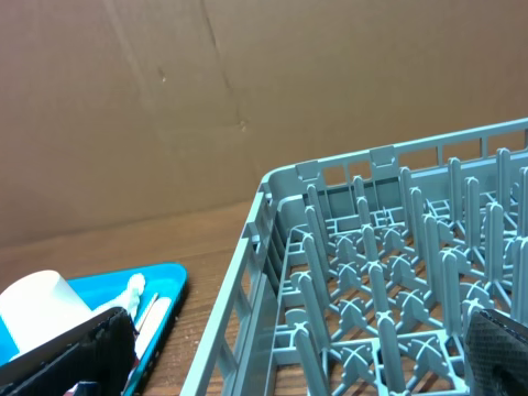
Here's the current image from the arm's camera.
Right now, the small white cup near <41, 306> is 37.5 cm from the gripper tips.
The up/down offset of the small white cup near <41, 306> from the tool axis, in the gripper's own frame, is 17.6 cm down.
